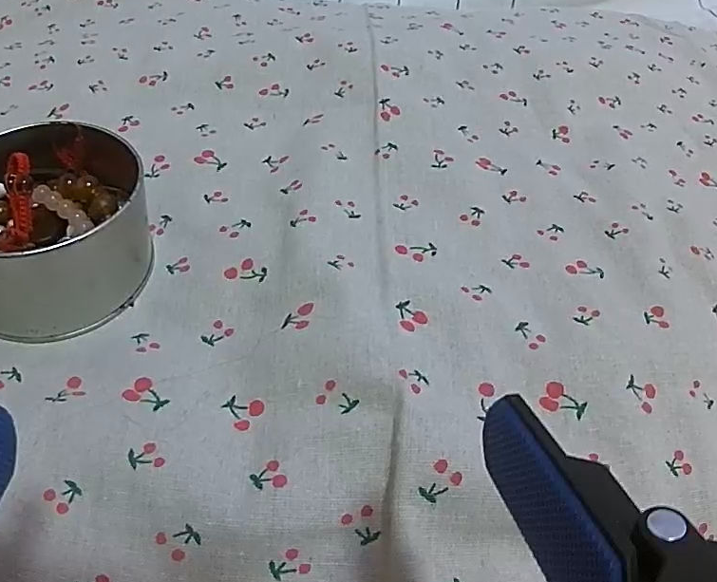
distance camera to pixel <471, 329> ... 22.7 centimeters
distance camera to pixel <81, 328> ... 22.3 centimeters
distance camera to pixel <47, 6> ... 41.1 centimeters
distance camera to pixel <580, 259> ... 26.4 centimeters
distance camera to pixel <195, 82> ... 34.8 centimeters
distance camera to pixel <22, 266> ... 18.9 centimeters
